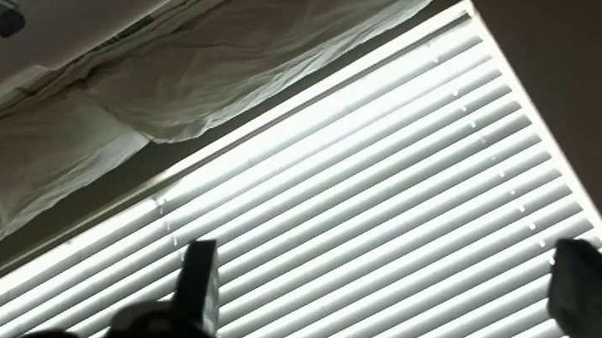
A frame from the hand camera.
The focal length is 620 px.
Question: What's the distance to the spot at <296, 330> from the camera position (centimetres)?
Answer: 138.2 centimetres

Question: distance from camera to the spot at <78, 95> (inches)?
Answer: 39.3 inches

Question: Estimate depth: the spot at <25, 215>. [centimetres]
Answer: 114.4 centimetres

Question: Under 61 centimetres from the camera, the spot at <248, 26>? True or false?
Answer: False

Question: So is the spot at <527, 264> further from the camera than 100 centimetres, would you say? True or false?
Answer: True

